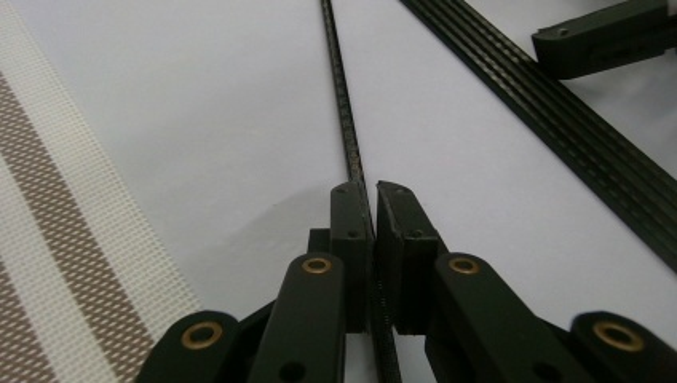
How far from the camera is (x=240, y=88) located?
132 mm

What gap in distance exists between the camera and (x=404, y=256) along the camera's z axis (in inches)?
2.92

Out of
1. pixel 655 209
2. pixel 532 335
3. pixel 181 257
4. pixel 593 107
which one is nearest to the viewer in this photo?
pixel 532 335

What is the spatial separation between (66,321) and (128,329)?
1.7 cm

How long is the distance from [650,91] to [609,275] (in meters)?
0.10

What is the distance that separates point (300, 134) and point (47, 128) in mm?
86

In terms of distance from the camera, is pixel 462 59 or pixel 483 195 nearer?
pixel 483 195

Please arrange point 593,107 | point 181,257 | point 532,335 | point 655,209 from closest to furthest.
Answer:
point 532,335 → point 181,257 → point 655,209 → point 593,107

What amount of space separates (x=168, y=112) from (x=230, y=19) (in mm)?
51

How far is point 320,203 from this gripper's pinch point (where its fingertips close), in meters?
0.02

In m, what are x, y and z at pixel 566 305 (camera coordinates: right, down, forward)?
(0.074, 0.037, 0.112)

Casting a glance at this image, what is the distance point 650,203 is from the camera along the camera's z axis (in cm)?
12.6

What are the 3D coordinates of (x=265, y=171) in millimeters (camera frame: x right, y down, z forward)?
(-25, -7, 119)

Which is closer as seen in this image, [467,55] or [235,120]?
[235,120]

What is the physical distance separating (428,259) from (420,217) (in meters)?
0.01

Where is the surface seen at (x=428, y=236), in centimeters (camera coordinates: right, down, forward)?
(1.9, 1.0, 7.4)

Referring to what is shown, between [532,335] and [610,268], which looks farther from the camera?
[610,268]

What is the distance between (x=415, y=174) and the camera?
4.94 inches

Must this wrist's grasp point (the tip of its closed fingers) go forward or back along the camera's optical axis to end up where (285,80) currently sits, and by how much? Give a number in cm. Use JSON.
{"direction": "forward", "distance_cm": 2.2}

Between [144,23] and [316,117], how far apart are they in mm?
82

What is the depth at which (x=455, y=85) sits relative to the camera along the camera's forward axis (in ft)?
0.47

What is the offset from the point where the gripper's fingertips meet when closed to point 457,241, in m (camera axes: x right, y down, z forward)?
(0.030, 0.009, 0.003)

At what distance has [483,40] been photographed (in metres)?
0.15

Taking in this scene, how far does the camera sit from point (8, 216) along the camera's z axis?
0.342 feet

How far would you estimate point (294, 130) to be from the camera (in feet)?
0.42

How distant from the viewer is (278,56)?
0.460ft

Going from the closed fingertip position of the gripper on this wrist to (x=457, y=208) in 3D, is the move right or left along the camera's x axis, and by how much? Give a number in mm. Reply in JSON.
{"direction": "right", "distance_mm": 32}
